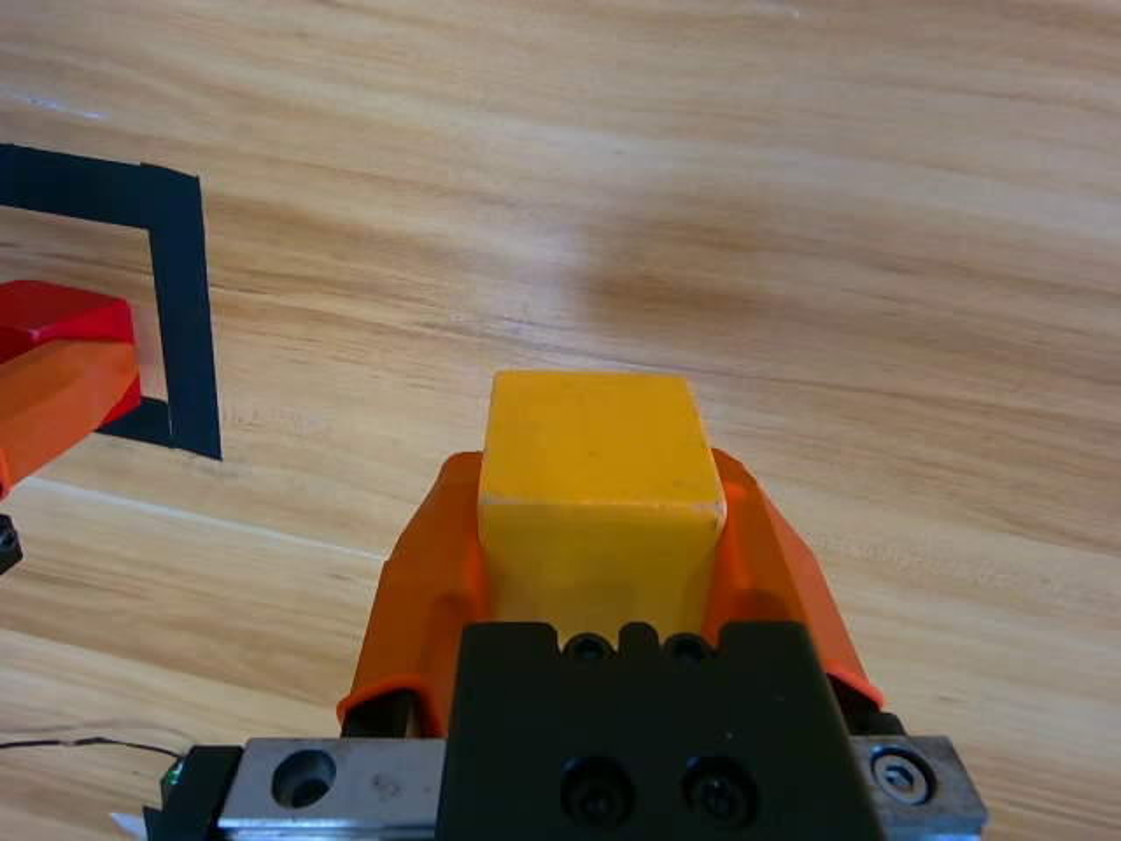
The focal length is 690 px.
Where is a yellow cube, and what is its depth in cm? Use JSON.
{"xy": [596, 463], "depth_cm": 12.1}
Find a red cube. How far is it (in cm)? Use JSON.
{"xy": [63, 318], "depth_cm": 21.2}
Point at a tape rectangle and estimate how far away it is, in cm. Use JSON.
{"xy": [183, 300], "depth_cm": 23.2}
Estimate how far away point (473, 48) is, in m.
0.185
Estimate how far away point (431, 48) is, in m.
0.186
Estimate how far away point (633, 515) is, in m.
0.114
